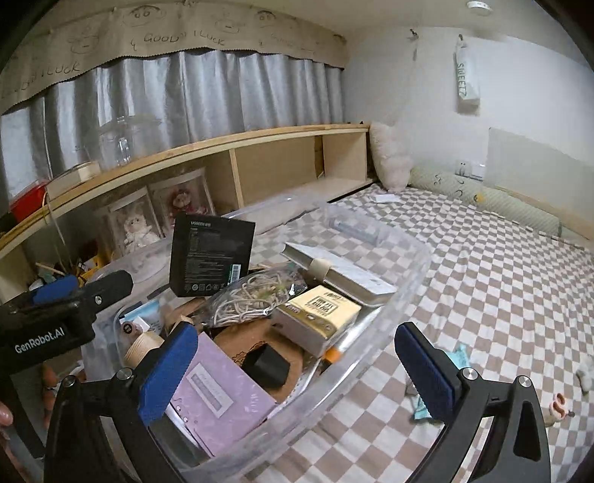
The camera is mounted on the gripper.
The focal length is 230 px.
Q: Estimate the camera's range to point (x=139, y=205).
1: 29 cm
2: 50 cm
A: 2
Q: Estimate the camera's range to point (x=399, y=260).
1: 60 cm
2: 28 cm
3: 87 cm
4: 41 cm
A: 2
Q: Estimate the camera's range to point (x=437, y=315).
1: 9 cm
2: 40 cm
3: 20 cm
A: 2
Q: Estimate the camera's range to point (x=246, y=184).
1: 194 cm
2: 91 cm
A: 2
